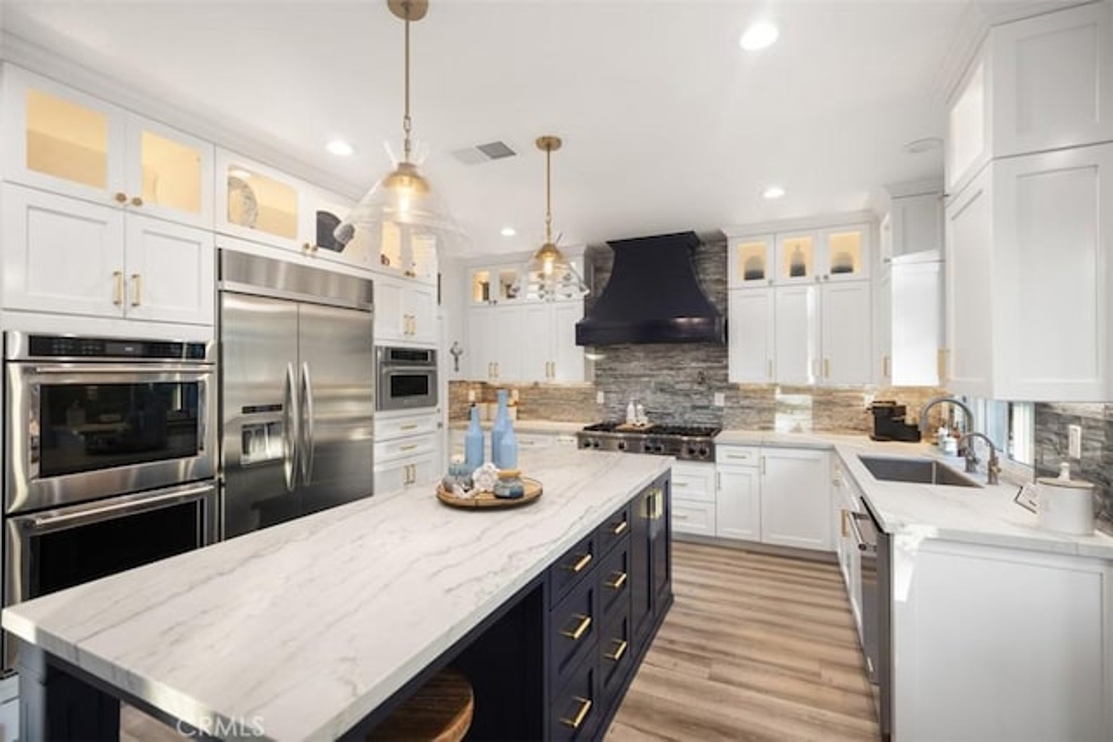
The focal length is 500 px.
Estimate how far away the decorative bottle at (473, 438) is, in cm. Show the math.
Opposite edges: (474, 404), (474, 470)
Physical span ≈ 27.7 cm
Apparent span = 470 − 404 = 66 px
Distance from the camera = focal length × physical span ÷ apparent span = 500 × 27.7 ÷ 66 = 209.8 cm
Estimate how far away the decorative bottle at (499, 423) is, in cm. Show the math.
Opposite edges: (505, 389), (493, 464)
Physical span ≈ 31.2 cm
Apparent span = √((505 − 493)² + (464 − 389)²) = 76 px
Distance from the camera = focal length × physical span ÷ apparent span = 500 × 31.2 ÷ 76 = 205.3 cm
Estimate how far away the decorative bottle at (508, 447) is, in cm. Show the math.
Opposite edges: (510, 417), (504, 470)
Physical span ≈ 21.5 cm
Apparent span = √((510 − 504)² + (470 − 417)²) = 53 px
Distance from the camera = focal length × physical span ÷ apparent span = 500 × 21.5 ÷ 53 = 202.8 cm
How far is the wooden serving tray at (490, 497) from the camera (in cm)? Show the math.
Opposite edges: (437, 499), (543, 488)
Physical span ≈ 39.6 cm
Apparent span = √((543 − 437)² + (499 − 488)²) = 107 px
Distance from the camera = focal length × physical span ÷ apparent span = 500 × 39.6 ÷ 107 = 185.0 cm
